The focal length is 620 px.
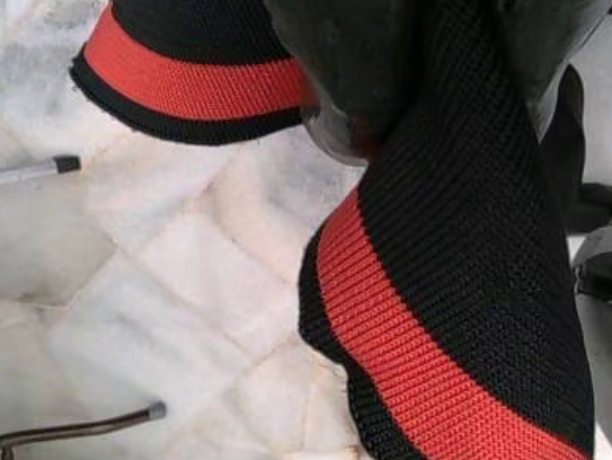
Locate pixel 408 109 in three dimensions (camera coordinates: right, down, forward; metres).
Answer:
(0.011, -0.013, 0.065)

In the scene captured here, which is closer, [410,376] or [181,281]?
[410,376]

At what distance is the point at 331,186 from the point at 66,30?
443 mm

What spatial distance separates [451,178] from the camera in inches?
2.38

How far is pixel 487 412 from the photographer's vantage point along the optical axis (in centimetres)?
7.7

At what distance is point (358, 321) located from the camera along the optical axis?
2.93 inches

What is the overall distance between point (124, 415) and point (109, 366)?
3.71 inches

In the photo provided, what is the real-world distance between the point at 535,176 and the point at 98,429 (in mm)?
1084

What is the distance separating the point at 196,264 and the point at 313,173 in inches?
9.48

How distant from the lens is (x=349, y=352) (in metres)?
0.08

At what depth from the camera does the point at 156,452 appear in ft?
3.72

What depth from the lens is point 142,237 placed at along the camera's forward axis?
0.99 m

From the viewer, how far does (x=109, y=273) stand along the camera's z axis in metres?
1.03

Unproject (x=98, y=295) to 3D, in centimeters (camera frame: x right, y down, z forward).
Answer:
(-32.9, 10.4, 104.6)

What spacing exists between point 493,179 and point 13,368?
1.23 m

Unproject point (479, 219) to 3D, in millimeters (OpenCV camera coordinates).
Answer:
(17, -1, 60)

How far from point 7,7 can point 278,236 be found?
20.27 inches

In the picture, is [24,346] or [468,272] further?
[24,346]

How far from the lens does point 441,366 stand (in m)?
0.07

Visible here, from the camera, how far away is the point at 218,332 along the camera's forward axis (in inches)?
39.57
